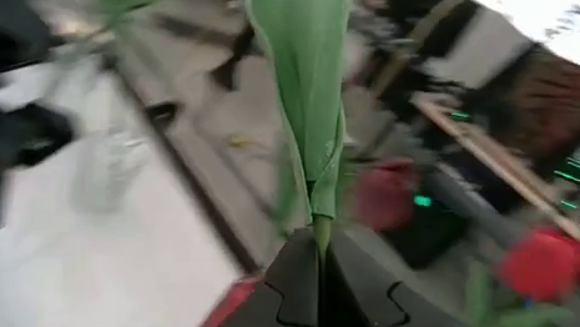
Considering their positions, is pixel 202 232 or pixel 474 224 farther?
pixel 474 224

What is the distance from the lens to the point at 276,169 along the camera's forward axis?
2.76m

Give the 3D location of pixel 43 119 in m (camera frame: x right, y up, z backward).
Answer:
(-0.186, 0.033, -0.299)

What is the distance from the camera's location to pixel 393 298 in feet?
0.22

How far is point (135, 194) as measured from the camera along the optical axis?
558 mm

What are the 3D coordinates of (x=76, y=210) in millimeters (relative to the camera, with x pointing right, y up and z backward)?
(-259, -57, -480)

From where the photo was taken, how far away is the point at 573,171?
287.0 cm

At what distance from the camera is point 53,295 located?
38.6 cm

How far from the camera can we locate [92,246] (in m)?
0.45

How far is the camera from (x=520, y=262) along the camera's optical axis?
0.851 feet

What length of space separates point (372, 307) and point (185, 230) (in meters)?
0.52

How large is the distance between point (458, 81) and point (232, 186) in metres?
2.02

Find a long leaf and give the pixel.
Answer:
[304, 78]

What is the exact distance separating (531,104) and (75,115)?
3306 mm

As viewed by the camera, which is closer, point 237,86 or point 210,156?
point 210,156

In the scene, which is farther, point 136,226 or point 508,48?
point 508,48

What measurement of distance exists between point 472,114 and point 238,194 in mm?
1985

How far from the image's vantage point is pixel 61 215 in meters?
0.46
